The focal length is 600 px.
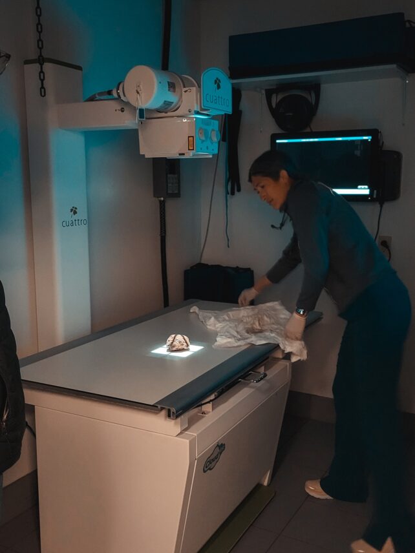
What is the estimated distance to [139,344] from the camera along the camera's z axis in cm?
223

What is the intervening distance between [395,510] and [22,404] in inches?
55.1

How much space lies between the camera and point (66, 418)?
73.8 inches

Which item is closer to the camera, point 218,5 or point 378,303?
point 378,303

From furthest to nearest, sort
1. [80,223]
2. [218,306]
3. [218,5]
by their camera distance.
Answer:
[218,5] → [218,306] → [80,223]

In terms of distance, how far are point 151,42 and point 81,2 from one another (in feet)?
1.83

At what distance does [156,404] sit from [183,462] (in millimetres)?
200

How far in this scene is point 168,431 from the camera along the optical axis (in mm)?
1722

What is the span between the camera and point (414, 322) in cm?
306

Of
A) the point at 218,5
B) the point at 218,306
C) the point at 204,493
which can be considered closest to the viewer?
the point at 204,493

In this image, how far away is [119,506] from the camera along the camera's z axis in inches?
73.4

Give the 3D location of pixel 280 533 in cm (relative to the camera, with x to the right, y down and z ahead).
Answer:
(28, 99, 229)

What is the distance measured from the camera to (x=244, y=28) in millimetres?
3262

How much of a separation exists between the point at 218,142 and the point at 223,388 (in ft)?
2.89

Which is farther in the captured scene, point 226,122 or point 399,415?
point 226,122

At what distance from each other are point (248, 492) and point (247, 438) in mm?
343

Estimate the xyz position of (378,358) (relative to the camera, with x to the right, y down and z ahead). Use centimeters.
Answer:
(60, 29, 210)

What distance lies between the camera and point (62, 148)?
7.30 feet

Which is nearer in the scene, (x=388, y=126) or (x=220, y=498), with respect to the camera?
(x=220, y=498)

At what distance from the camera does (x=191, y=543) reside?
1.95 m

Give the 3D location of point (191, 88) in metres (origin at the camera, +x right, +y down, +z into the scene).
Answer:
(-0.05, -0.63, 1.99)

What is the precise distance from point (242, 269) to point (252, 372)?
51.5 inches

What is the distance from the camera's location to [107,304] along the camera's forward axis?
283 centimetres
